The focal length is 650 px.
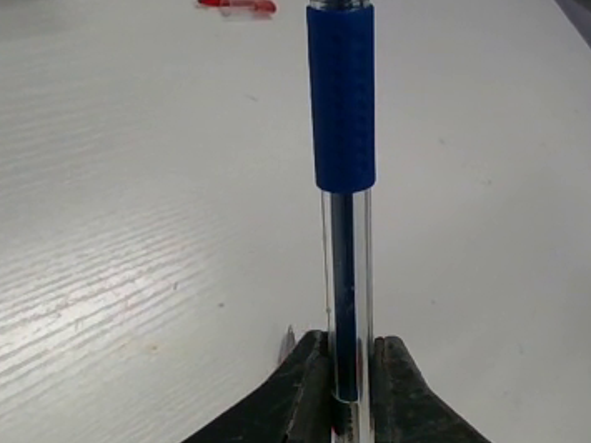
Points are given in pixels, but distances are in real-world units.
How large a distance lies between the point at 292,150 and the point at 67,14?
0.428ft

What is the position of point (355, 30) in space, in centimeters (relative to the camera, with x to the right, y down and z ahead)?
(0.9, -2.8, 9.8)

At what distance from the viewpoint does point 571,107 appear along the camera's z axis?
0.563m

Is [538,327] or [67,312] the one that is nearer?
[67,312]

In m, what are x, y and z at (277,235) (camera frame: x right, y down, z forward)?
(-0.009, 0.008, 0.338)

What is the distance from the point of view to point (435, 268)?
378 mm

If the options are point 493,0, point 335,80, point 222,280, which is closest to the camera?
point 335,80

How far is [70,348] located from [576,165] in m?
0.417

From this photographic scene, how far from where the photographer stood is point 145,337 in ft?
0.916

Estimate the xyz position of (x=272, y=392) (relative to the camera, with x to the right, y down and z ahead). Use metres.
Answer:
(-0.004, 0.028, 0.106)

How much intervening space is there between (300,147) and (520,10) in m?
0.345

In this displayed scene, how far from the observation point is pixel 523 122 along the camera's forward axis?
20.09 inches

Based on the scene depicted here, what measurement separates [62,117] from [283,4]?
0.182 metres

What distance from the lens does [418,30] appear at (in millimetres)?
502

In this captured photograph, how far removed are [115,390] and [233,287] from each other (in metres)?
0.073

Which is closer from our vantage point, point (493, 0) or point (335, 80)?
point (335, 80)

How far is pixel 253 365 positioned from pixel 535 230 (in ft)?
0.815

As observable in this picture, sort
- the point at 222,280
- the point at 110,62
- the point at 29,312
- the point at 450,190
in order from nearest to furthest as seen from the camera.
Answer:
the point at 29,312 < the point at 222,280 < the point at 110,62 < the point at 450,190

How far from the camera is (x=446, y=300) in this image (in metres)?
0.370

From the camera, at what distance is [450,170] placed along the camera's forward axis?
0.433 m

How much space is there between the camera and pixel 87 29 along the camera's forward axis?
0.352 metres

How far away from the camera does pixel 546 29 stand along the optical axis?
61.5 centimetres

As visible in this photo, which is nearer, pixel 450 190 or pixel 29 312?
pixel 29 312
